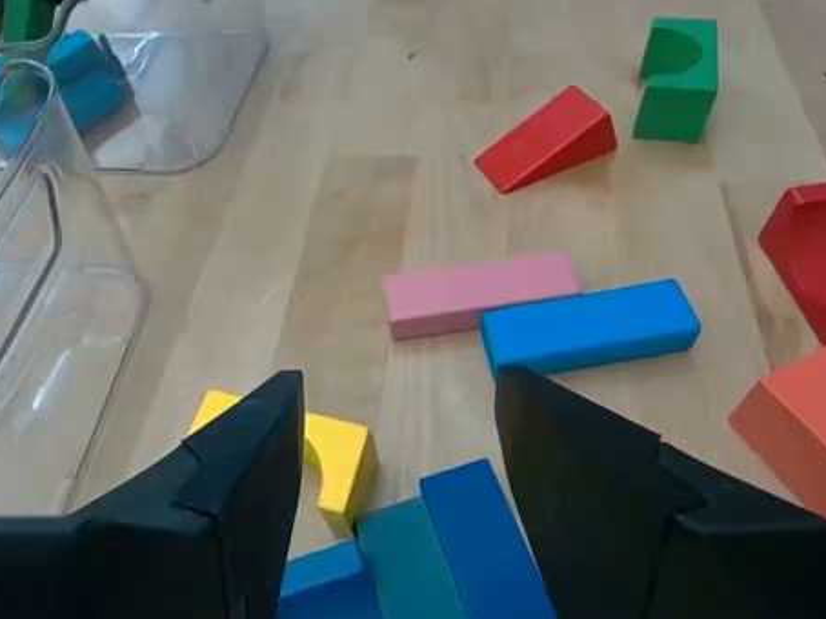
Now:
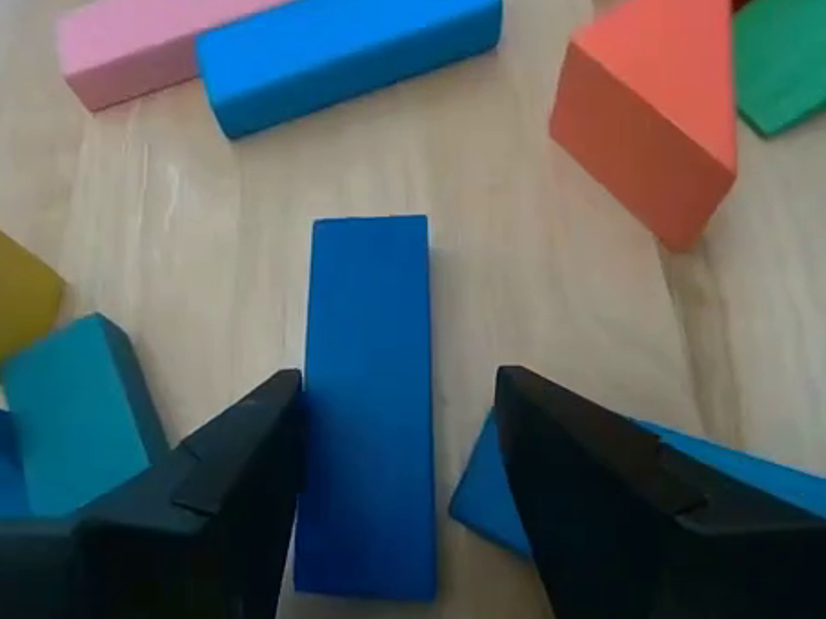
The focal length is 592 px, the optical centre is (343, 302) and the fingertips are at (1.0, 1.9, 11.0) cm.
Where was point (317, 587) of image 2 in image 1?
out of view
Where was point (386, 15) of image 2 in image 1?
[618, 323]
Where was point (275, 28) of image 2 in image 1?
[539, 317]
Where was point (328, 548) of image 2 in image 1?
out of view
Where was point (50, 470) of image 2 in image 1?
[396, 600]
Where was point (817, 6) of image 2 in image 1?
out of view
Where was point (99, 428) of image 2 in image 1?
[429, 577]
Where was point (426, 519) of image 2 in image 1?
out of view
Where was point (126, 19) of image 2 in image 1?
[433, 289]
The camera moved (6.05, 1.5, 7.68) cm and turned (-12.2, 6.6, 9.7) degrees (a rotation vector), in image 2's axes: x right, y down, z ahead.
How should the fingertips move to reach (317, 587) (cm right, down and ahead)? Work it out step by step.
Match in image 1: out of view, so can't triangulate
Depth by eye: about 9.8 cm
Right of the camera = (x - centre x) * depth / focal length = (317 - 343) * 9.8 / 592 = -0.4 cm
Down from the camera = (y - centre y) * depth / focal length = (587 - 302) * 9.8 / 592 = 4.7 cm
Offset = (right, down, depth) - fingertips = (-0.4, 4.7, 9.8) - (1.0, 1.9, 11.0) = (-1.4, 2.8, -1.2) cm
If I closed now, would that point be between the fingertips? no
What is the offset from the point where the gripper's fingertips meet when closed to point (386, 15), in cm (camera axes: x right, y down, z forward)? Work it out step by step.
Match in image 1: (618, 323)
Lens distortion: small
Corrected for the turn = (618, 323) rotated by (12.2, -6.6, -9.7) degrees = (533, 158)
Disparity in x = 533 - 386 = 147 px
Pixels from centre = 533 - 343 = 190 px
Depth = (focal length * move right - pixels from centre * move ahead) / disparity = (592 * 6.05 - 190 * 7.68) / 147 = (3581.6 - 1459.2) / 147 = 2122.4 / 147 = 14.4 cm
Right of the camera = (x - centre x) * depth / focal length = (386 - 343) * 14.4 / 592 = 1.0 cm
Down from the camera = (y - centre y) * depth / focal length = (15 - 302) * 14.4 / 592 = -7.0 cm
Offset = (right, down, depth) - fingertips = (1.0, -7.0, 14.4) - (1.0, 1.9, 11.0) = (0.0, -8.9, 3.4) cm
If I closed now, would that point be between the fingertips? no
